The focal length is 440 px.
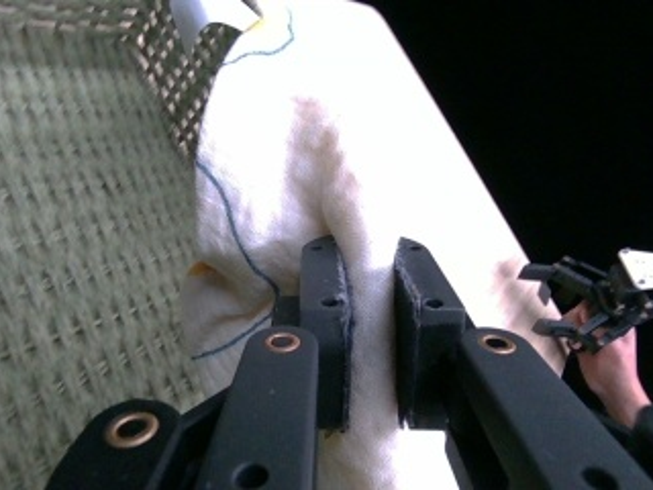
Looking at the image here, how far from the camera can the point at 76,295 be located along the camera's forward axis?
224 millimetres

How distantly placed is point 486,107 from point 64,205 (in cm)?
147.0

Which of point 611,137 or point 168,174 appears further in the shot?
point 611,137

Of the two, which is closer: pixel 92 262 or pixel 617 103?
pixel 92 262

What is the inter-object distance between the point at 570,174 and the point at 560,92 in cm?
25.0

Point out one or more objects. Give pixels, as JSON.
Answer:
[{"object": "white cloth", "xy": [329, 154]}]

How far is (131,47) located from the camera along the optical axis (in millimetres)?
312

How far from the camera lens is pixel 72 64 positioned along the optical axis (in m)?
0.277

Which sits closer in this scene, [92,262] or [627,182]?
[92,262]

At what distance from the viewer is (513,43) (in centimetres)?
137.3

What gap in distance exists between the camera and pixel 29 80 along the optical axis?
254 mm

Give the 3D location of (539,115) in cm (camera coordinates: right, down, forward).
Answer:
(66.6, -40.6, 138.5)

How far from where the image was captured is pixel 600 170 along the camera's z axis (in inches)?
52.53

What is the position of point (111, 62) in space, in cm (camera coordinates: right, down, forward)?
(-14.6, -12.4, 29.8)

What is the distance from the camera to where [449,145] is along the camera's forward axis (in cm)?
65.2

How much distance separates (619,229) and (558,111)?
0.407 m

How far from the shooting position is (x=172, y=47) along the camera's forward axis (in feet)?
0.943

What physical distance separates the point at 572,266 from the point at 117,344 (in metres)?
0.545
